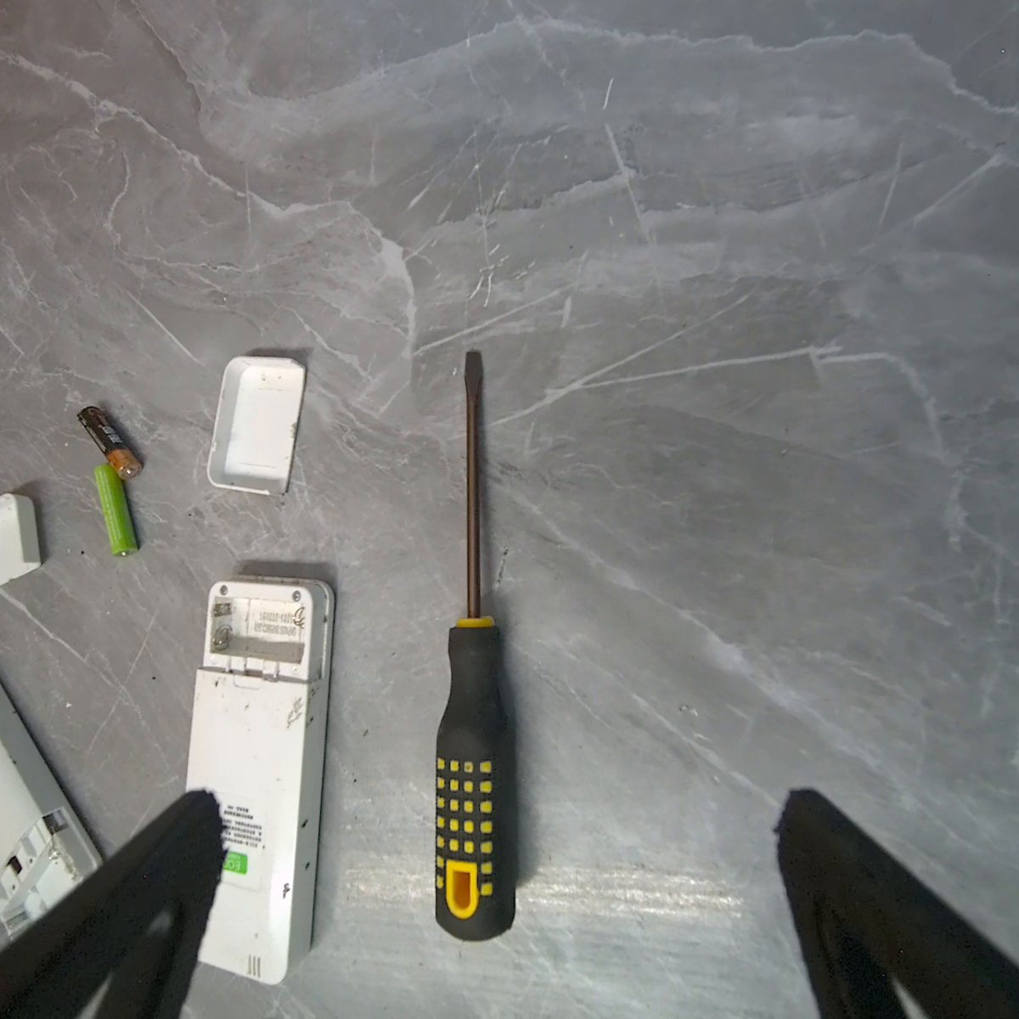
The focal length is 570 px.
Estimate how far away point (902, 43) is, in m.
0.19
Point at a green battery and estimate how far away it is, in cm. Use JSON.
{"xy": [111, 493], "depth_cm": 27.2}
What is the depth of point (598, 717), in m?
0.20
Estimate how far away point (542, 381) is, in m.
0.22
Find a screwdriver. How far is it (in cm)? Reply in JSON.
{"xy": [474, 734], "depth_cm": 18.9}
